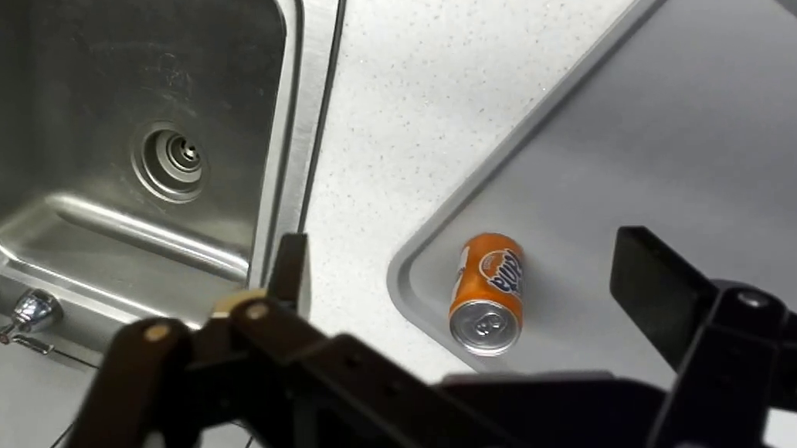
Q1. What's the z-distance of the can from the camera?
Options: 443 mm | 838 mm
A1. 443 mm

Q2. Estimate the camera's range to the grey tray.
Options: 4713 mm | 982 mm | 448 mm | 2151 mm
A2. 448 mm

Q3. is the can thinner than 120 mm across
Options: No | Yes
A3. Yes

